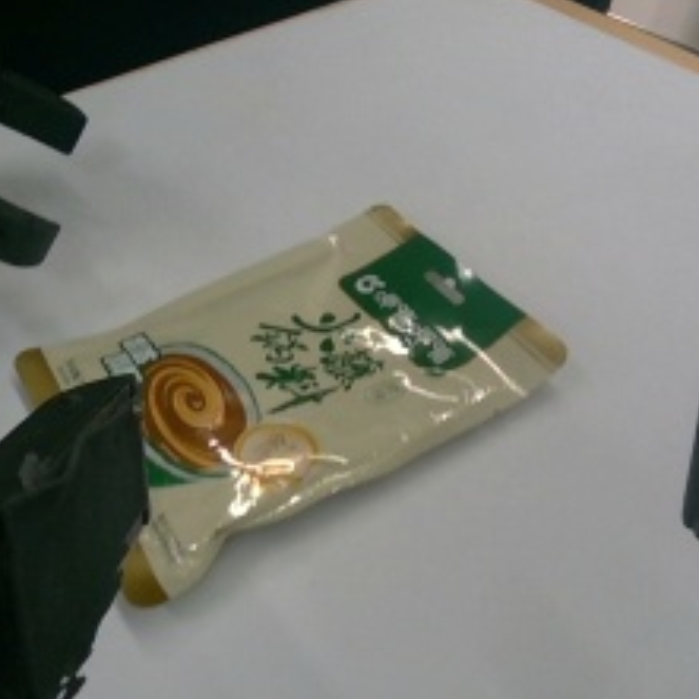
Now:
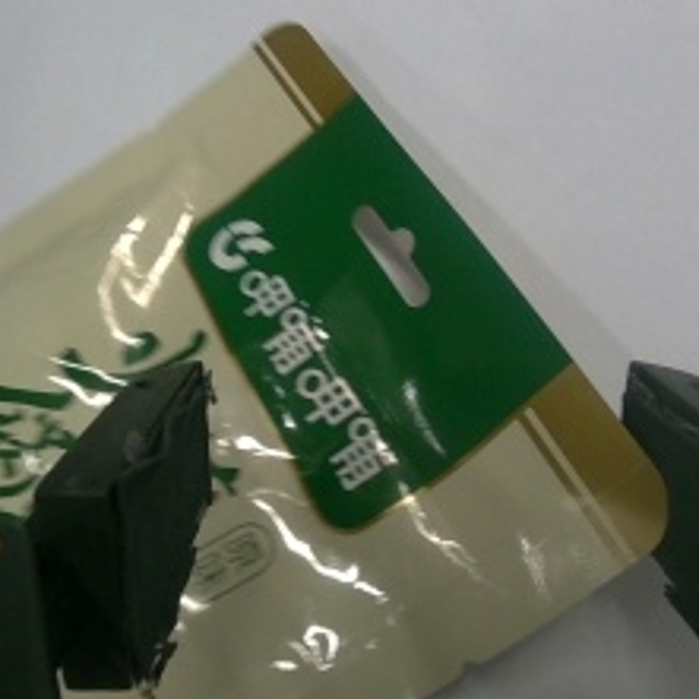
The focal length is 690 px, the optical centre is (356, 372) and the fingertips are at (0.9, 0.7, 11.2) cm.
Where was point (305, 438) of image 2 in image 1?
[415, 349]
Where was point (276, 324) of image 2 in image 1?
[395, 309]
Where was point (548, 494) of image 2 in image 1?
[520, 357]
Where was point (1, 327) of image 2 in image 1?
[253, 306]
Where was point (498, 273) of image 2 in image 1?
[493, 292]
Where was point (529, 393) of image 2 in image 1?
[511, 326]
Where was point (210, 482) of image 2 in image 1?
[371, 366]
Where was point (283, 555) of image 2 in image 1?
[410, 388]
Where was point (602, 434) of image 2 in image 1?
[543, 337]
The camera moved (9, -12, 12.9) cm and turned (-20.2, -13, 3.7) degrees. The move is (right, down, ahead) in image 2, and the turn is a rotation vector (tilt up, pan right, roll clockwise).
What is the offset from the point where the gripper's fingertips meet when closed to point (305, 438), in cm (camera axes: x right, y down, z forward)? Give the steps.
In image 1: (415, 349)
Lens distortion: small
With the camera's turn undone = (415, 349) rotated by (20.2, 13, -3.7) degrees = (582, 73)
Shift in y = 73 − 438 = -365 px
Pixels from centre = 73 − 372 = -299 px
Depth = (focal length × move down − pixels from centre × move ahead) / shift = (690 × (-12) − (-299) × 12.9) / (-365) = (-8280 − (-3857.1)) / (-365) = -4422.9 / (-365) = 12.1 cm
Right of the camera = (x − centre x) × depth / focal length = (305 − 356) × 12.1 / 690 = -0.9 cm
Down from the camera = (y − centre y) × depth / focal length = (438 − 372) × 12.1 / 690 = 1.2 cm
Offset = (right, down, depth) − fingertips = (-0.9, 1.2, 12.1) − (0.9, 0.7, 11.2) = (-1.8, 0.5, 0.9) cm
Between the fingers? maybe
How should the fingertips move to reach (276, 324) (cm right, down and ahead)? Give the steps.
In image 1: (395, 309)
Lens distortion: small
With the camera's turn undone = (395, 309) rotated by (20.2, 13, -3.7) degrees = (558, 26)
Shift in y = 26 − 324 = -298 px
Pixels from centre = 26 − 372 = -346 px
Depth = (focal length × move down − pixels from centre × move ahead) / shift = (690 × (-12) − (-346) × 12.9) / (-298) = (-8280 − (-4463.4)) / (-298) = -3816.6 / (-298) = 12.8 cm
Right of the camera = (x − centre x) × depth / focal length = (276 − 356) × 12.8 / 690 = -1.5 cm
Down from the camera = (y − centre y) × depth / focal length = (324 − 372) × 12.8 / 690 = -0.9 cm
Offset = (right, down, depth) − fingertips = (-1.5, -0.9, 12.8) − (0.9, 0.7, 11.2) = (-2.4, -1.6, 1.6) cm
Between the fingers? no
